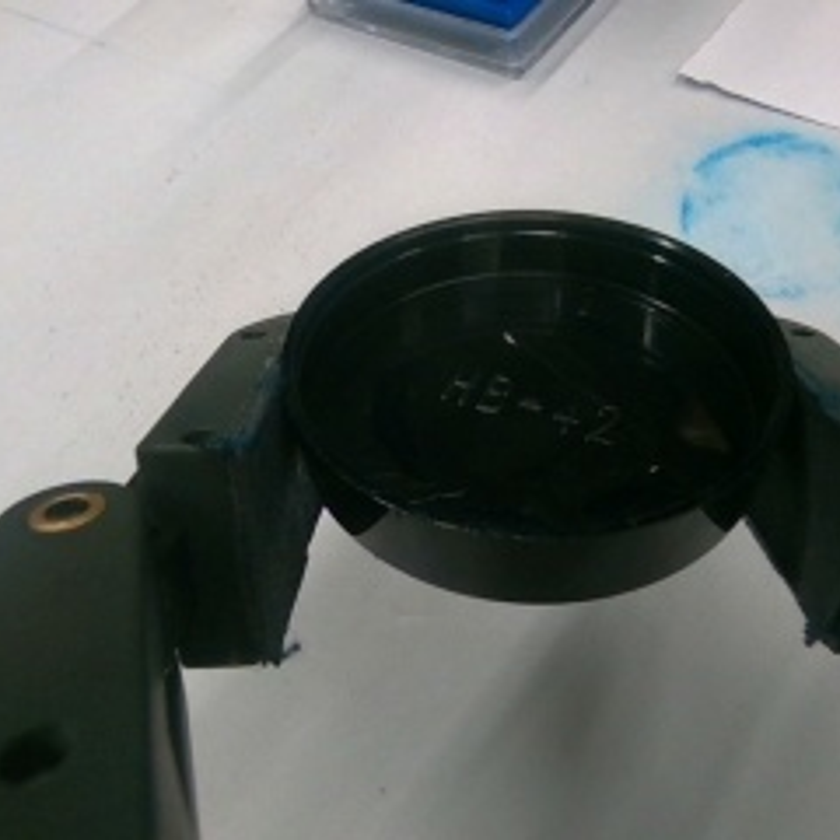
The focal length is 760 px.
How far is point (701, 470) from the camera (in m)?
0.096
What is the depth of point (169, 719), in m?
0.061
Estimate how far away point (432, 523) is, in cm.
7.9
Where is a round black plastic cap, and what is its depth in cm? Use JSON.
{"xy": [537, 365], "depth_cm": 10.7}
